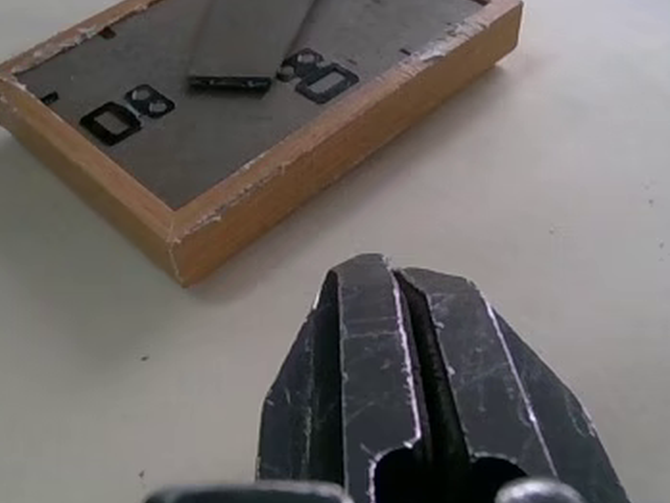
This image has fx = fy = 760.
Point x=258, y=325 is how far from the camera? 22 centimetres from the camera.
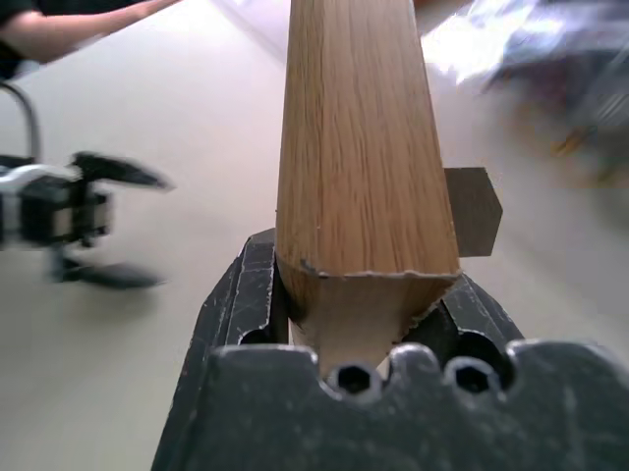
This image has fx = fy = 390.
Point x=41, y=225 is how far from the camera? 26 centimetres from the camera.
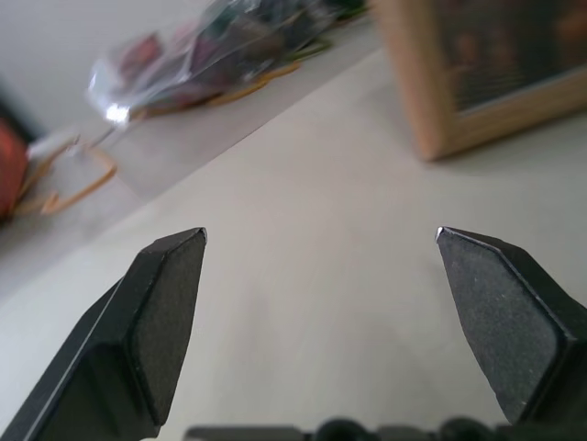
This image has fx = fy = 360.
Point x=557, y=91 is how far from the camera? 15 centimetres from the camera.
